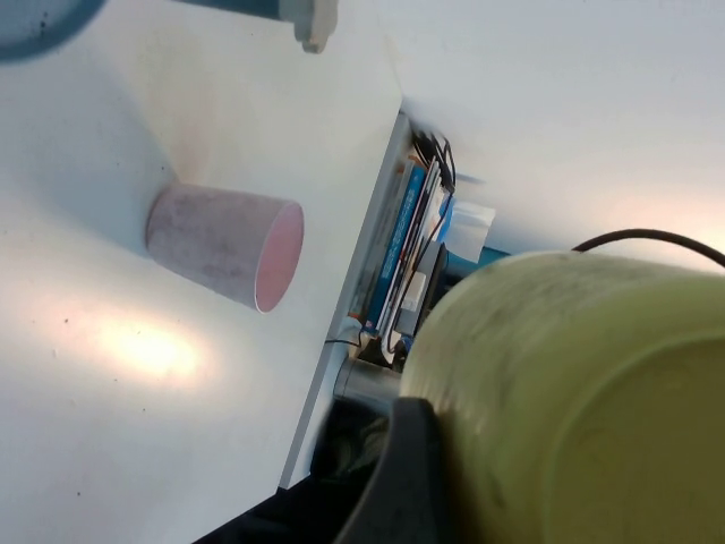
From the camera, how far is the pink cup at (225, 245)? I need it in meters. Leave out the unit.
0.426
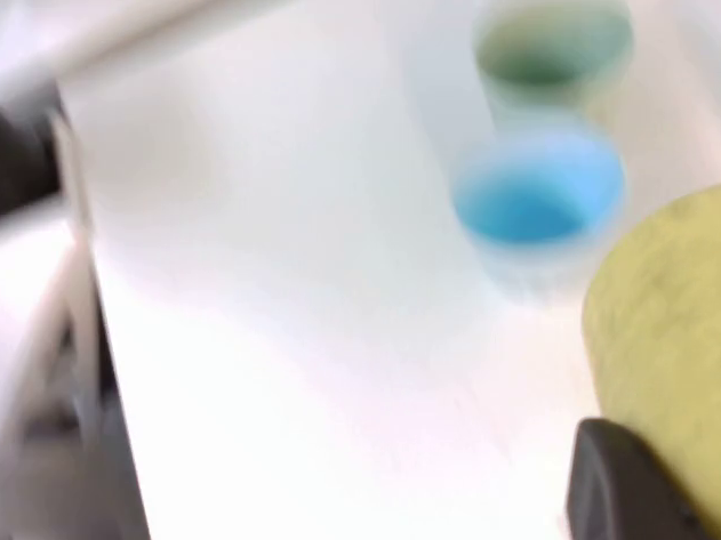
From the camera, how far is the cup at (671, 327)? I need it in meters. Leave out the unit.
0.103
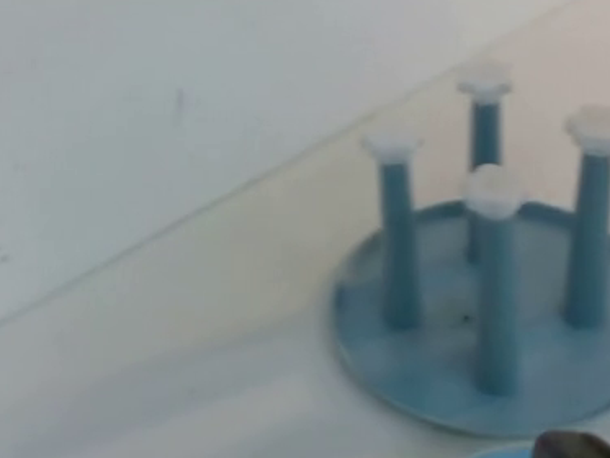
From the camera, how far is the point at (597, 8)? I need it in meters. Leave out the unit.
0.842
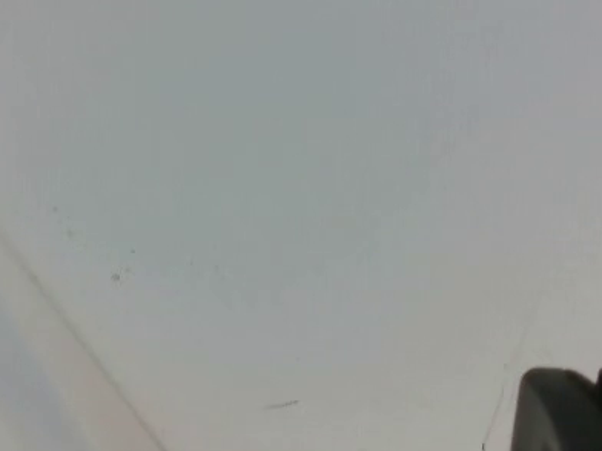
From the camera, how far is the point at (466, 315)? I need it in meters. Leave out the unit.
0.529
